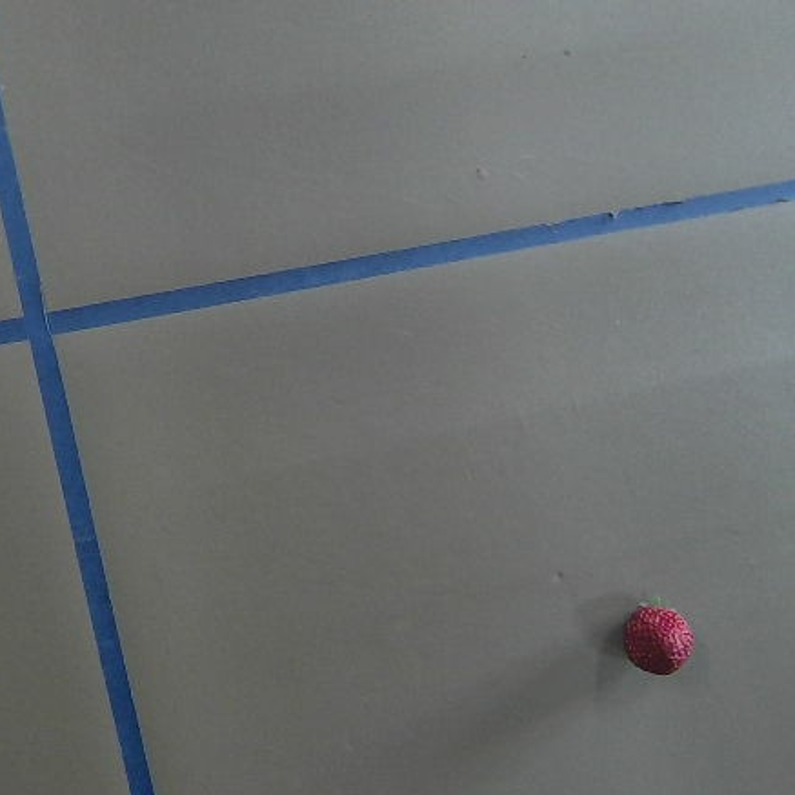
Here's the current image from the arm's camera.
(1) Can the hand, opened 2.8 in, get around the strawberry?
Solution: Yes
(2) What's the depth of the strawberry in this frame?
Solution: It's 14.8 in away.
